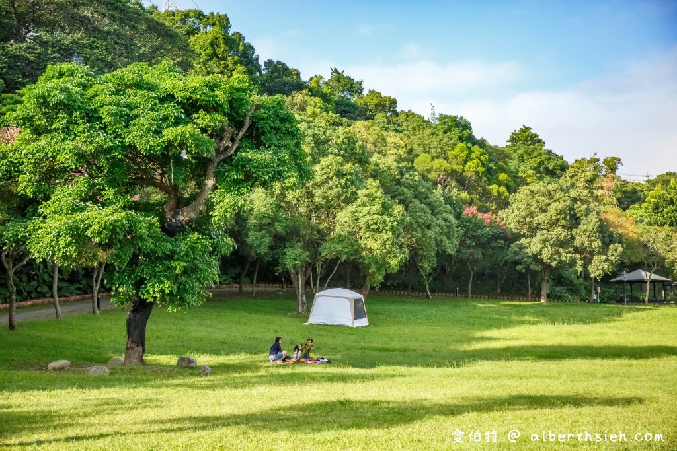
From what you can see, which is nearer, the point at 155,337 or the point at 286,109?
the point at 286,109

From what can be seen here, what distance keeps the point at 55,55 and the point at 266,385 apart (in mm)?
30112

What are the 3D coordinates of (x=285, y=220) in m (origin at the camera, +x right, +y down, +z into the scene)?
(-2.93, -0.29, 35.19)

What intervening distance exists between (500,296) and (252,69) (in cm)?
3921

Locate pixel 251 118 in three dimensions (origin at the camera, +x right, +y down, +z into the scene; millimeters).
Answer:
(-2559, -3152, 18578)

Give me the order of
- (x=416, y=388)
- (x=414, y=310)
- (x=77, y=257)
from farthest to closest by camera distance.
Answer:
1. (x=414, y=310)
2. (x=77, y=257)
3. (x=416, y=388)

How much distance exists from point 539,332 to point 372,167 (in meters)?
17.8

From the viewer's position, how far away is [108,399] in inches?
476

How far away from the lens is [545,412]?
10961 mm

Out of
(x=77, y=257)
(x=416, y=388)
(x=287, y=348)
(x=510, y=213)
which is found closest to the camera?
(x=416, y=388)

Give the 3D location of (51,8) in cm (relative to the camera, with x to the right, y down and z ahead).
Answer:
(-1871, -1420, 4122)

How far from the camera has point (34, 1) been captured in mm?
40125

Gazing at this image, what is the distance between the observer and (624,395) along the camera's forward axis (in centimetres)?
1302

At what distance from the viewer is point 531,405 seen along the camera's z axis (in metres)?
11.7

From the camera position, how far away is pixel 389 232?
33.8 metres

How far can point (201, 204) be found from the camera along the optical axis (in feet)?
58.5

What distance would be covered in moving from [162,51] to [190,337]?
35.2 metres

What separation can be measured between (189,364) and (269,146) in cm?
665

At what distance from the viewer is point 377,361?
2031 cm

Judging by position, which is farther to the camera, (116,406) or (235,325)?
(235,325)

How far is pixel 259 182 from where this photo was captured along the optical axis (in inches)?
723

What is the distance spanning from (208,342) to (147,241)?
8845 mm

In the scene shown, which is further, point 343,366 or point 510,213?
point 510,213
